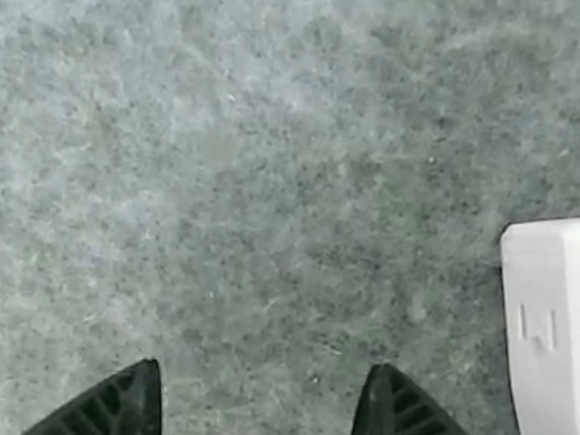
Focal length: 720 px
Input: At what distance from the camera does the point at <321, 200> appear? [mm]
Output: approximately 158 mm
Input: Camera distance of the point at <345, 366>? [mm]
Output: approximately 157 mm
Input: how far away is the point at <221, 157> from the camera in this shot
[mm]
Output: approximately 156 mm
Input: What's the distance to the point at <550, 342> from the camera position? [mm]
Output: approximately 142 mm
